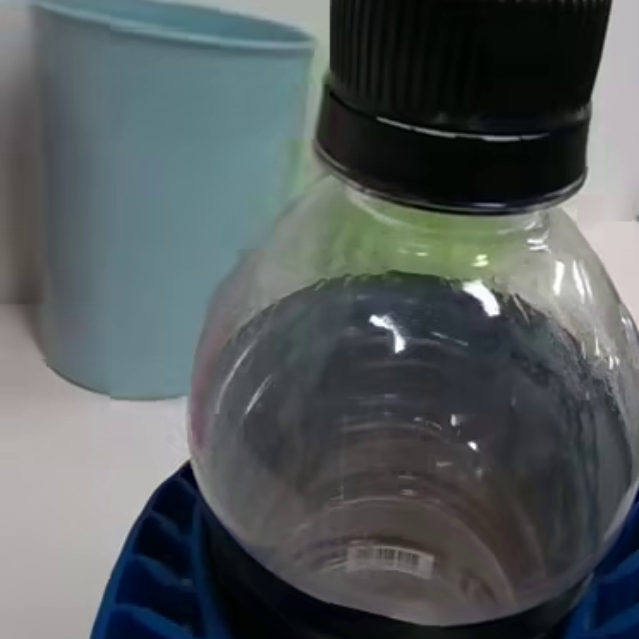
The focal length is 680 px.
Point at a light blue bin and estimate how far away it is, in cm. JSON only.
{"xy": [155, 152], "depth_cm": 35.4}
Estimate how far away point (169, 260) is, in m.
0.383
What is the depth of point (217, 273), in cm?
40.0
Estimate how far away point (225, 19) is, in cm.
47.0
